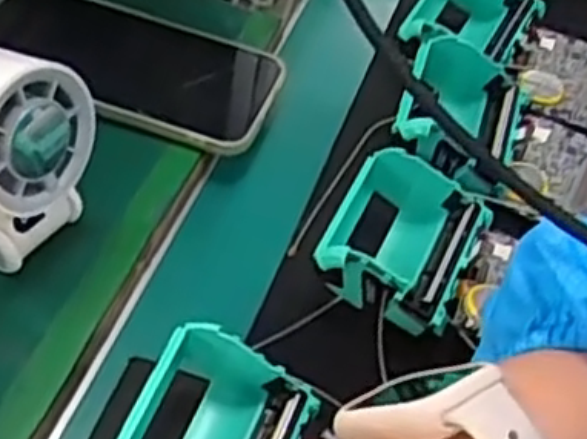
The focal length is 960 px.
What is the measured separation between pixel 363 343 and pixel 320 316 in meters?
0.023

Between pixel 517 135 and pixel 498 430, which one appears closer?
pixel 498 430

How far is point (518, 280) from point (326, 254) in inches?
3.49

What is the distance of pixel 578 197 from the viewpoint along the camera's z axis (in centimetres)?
48.2

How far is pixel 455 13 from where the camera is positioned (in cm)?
57.2

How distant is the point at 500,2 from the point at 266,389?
0.291 m

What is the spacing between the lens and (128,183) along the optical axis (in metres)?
0.460

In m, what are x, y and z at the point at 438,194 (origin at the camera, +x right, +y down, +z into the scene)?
(0.067, -0.012, 0.444)

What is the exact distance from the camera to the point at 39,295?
411 mm

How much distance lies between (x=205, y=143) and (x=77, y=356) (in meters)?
0.131

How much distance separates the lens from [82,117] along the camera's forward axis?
390 mm

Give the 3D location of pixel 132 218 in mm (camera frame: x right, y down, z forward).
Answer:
(-75, 0, 445)

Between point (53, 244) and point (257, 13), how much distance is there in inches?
8.44

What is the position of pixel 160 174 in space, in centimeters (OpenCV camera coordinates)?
(-6.5, -2.2, 47.0)

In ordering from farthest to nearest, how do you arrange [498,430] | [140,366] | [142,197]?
[142,197] > [140,366] > [498,430]

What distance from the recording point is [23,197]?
37.5cm

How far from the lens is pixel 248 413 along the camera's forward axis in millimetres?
375

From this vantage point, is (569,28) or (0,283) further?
(569,28)

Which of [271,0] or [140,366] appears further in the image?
[271,0]

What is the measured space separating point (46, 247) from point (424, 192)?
0.175m

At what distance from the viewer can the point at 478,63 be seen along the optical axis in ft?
1.626

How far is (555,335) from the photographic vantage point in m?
0.325

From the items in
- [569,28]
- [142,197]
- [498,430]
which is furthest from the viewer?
[569,28]
